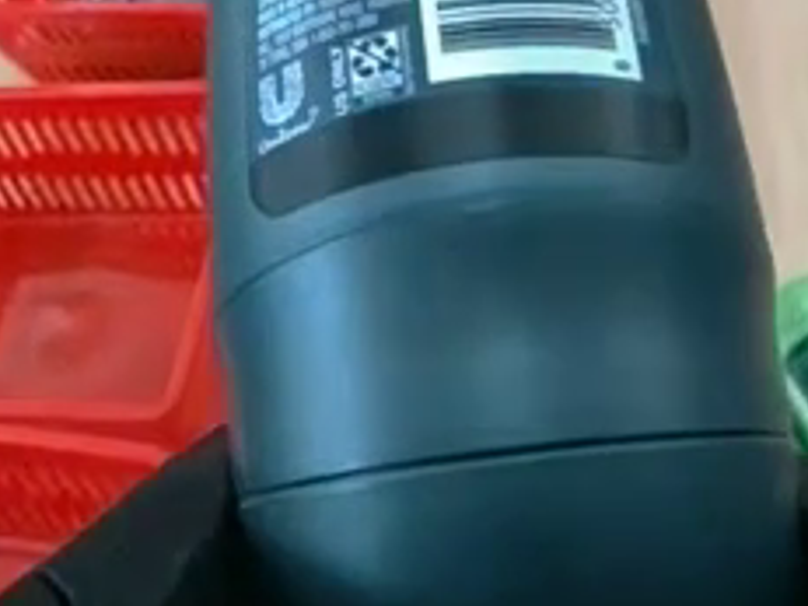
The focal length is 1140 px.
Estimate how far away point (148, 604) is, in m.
0.070
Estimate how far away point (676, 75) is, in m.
0.080
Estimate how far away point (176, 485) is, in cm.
9.1
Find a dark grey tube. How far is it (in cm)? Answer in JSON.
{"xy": [466, 166], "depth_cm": 7.4}
